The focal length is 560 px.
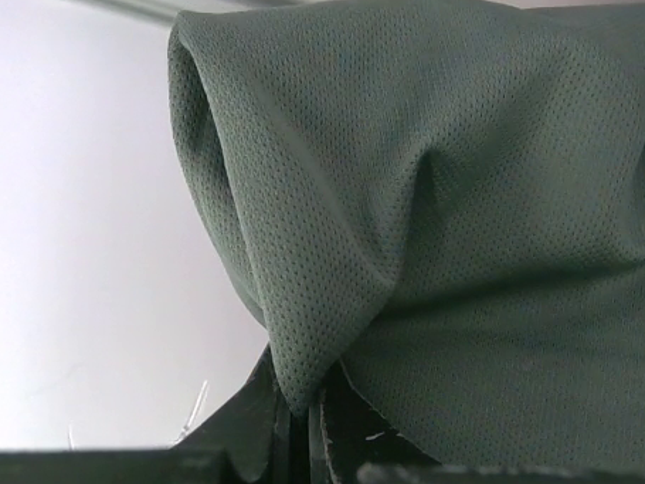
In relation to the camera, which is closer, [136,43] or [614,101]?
[614,101]

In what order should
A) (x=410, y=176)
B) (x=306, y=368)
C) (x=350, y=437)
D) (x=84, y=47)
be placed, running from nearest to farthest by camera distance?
(x=350, y=437) < (x=306, y=368) < (x=410, y=176) < (x=84, y=47)

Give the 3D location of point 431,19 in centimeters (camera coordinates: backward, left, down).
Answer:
(-15.5, -2.9, -6.0)

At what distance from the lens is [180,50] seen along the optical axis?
0.415 feet

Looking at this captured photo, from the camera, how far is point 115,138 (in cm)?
24.6

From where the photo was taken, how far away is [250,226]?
11.0 cm

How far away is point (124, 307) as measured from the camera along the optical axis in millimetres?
254

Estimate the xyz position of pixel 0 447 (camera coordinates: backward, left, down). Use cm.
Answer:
(-23.5, 14.4, 9.2)

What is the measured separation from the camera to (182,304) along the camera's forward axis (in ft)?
0.87

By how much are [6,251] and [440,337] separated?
0.18 meters

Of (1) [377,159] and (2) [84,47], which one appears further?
(2) [84,47]

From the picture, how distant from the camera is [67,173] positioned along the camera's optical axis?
238 mm

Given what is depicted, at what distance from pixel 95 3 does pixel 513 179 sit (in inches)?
7.44

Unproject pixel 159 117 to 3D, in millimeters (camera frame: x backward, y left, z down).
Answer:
(-254, 75, -57)

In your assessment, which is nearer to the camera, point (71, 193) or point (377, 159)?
point (377, 159)

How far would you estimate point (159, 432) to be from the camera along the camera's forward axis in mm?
267

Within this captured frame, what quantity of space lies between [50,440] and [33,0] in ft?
0.63

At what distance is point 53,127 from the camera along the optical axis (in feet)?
0.77

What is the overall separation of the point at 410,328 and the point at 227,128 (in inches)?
3.07

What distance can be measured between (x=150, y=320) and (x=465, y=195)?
170mm

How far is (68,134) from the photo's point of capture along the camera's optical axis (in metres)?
0.24

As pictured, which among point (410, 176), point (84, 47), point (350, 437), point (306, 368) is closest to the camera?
point (350, 437)

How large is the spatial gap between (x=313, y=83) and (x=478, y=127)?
4.4cm
